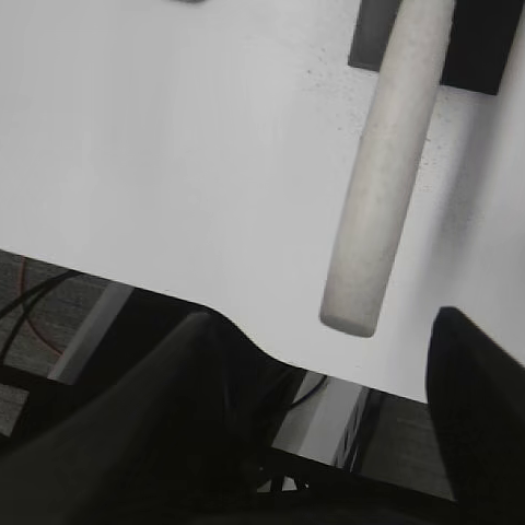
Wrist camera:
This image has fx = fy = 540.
As shown by the wrist cam, the gripper reaches the handle at (394, 136) in aim by moving up.
Along the gripper's pointing direction, the handle at (394, 136) lies ahead of the fingertips by 46 millimeters.
The sideways correction needed to align the end effector with the handle at (394, 136) is 21 millimeters right.
